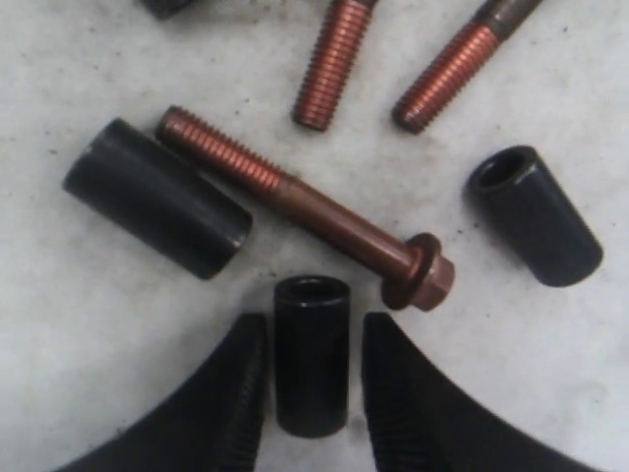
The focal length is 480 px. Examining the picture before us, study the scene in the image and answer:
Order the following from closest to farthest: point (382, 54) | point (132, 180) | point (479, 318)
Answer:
point (132, 180)
point (382, 54)
point (479, 318)

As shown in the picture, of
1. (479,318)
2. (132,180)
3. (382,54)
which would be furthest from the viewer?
(479,318)

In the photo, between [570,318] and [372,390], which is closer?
[372,390]

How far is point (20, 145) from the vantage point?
3.86 inches

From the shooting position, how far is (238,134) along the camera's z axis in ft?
0.352

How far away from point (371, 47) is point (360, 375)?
8.3 centimetres

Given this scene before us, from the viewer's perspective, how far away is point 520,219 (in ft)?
0.372

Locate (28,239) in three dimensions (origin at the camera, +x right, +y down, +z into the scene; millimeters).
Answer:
(-60, 5, 102)

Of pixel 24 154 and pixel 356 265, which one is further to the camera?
pixel 356 265

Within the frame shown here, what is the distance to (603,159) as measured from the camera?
0.130 m

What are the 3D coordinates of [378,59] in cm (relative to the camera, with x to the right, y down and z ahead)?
(1.5, -3.5, 11.1)

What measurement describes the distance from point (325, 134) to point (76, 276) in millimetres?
64

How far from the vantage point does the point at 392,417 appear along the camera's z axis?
89 millimetres

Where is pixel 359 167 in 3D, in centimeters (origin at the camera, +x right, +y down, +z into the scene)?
(1.1, -1.1, 11.5)

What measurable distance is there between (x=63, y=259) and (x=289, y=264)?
5.0 cm

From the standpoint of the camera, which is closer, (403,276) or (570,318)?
(403,276)

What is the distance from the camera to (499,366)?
0.452 feet

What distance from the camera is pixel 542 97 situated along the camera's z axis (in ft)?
0.400

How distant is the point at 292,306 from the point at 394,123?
0.049 m

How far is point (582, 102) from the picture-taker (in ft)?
0.409

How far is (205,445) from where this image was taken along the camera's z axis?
0.065 metres

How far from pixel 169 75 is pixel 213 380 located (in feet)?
0.202

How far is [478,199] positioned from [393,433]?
2.27 inches
